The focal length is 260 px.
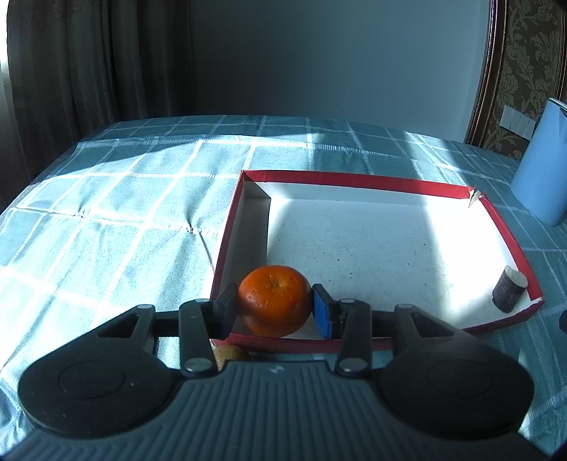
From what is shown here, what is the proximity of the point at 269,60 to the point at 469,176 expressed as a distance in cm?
91.0

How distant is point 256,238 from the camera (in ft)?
0.83

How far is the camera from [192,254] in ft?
0.76

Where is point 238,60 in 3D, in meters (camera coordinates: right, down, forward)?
(-0.170, -0.720, 0.984)

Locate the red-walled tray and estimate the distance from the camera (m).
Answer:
(354, 176), 0.288 m

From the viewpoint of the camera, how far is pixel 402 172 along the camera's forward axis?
0.37m

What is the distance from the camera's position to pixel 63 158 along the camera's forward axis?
1.296 ft

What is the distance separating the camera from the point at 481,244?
0.25 metres

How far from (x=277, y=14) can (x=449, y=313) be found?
3.711 feet

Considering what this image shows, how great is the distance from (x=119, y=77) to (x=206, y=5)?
1.742 feet

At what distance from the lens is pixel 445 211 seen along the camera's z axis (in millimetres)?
291

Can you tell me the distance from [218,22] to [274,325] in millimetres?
1228

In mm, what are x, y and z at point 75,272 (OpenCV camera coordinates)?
(-200, 46, 203)

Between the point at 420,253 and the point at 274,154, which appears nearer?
the point at 420,253

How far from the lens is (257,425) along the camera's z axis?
41 millimetres

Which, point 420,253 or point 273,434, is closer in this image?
point 273,434

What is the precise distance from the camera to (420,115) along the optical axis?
0.90 m

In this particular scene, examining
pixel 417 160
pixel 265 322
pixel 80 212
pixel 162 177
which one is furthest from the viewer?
pixel 417 160
